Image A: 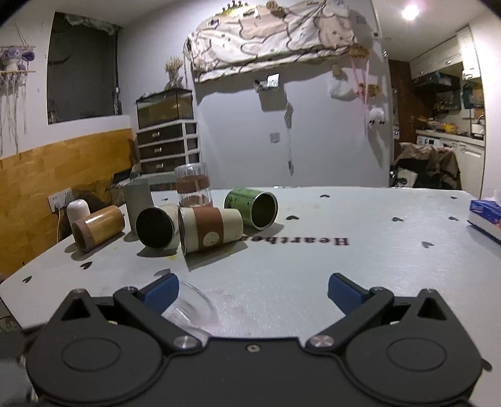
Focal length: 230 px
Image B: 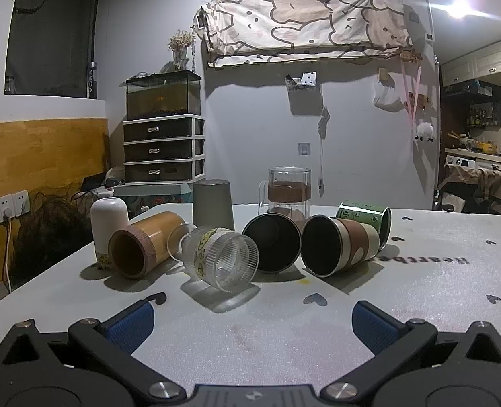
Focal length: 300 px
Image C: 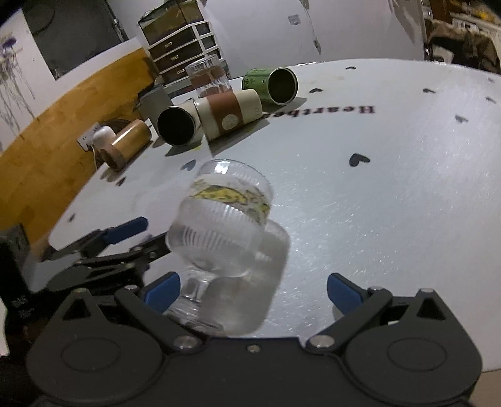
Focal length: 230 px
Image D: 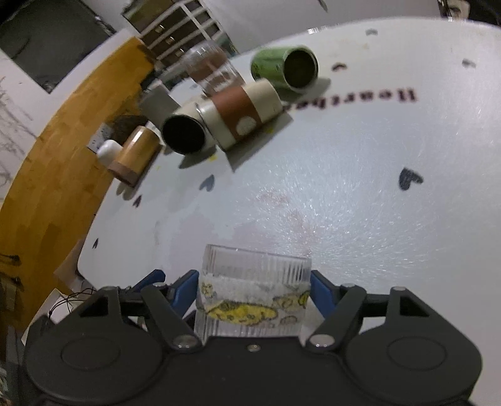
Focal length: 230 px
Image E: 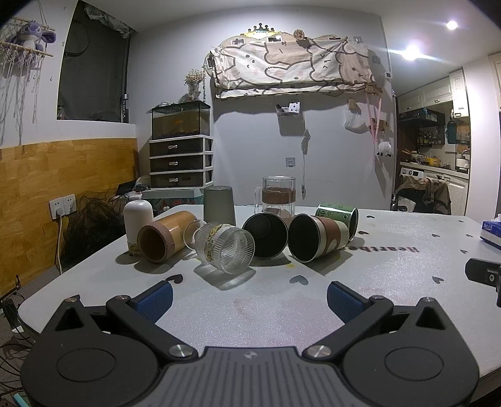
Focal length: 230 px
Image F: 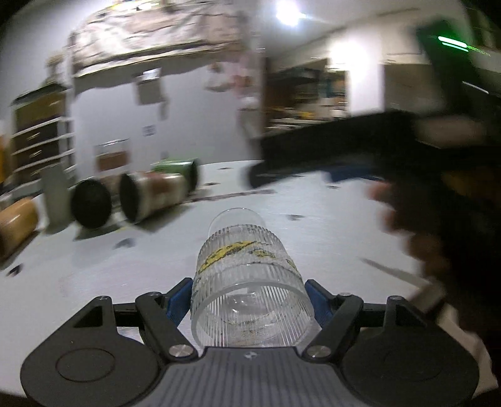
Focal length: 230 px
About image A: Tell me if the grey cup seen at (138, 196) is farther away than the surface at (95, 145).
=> no
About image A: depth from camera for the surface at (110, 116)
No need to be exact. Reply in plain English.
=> It's 48in away.
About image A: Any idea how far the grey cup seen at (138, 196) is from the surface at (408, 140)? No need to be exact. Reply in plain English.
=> It comes to 138in.
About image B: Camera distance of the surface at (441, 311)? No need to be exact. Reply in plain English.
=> 11in or so.
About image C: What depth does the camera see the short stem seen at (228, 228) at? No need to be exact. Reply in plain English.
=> Estimated at 6in.
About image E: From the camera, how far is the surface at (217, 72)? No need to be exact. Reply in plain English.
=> The camera is 45in from the surface at (217, 72).
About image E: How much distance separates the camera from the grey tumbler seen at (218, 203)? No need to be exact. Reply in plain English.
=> Looks like 18in.
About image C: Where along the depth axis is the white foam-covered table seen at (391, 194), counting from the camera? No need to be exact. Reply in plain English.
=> I'd estimate 8in.
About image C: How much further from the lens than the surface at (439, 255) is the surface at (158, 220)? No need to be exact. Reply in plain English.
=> 6in farther.
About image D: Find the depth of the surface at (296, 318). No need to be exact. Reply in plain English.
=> I'd estimate 5in.
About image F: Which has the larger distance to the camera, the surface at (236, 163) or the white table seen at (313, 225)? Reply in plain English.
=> Farther: the surface at (236, 163)
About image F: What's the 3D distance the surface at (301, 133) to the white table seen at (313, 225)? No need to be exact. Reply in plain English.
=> Roughly 9in in a straight line.
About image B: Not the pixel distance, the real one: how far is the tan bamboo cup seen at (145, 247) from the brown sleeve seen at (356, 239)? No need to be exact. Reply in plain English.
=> It comes to 11in.
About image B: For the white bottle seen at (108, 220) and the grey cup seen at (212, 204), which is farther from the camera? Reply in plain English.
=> I think the grey cup.
